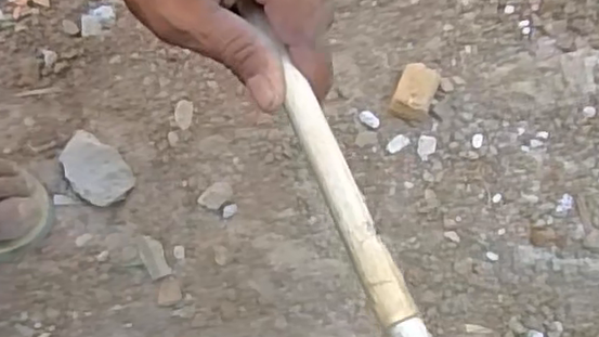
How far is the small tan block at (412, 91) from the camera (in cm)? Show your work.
Opposite edges: (425, 64), (404, 119)
Actual span ≈ 5.6 cm
Apparent span = √((425 − 404)² + (119 − 64)²) = 59 px
Focal length ≈ 670 px
Depth = focal length × actual span / apparent span = 670 × 5.6 / 59 = 63.6 cm
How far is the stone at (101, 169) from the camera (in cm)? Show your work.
Opposite edges: (67, 141), (125, 199)
Actual span ≈ 7.7 cm
Apparent span = √((125 − 67)² + (199 − 141)²) = 82 px
Depth = focal length × actual span / apparent span = 670 × 7.7 / 82 = 62.9 cm
